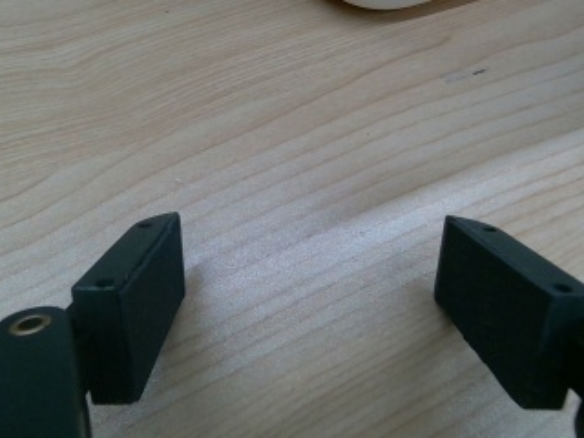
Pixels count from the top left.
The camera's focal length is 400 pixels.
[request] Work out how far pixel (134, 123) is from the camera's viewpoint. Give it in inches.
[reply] Approximately 5.3 in.
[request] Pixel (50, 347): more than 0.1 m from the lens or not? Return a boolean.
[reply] False
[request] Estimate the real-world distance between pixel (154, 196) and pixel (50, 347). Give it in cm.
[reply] It's about 6.9 cm.
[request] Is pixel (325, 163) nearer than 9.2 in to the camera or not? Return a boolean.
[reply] True
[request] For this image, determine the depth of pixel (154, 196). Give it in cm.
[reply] Somewhere near 12.1 cm.
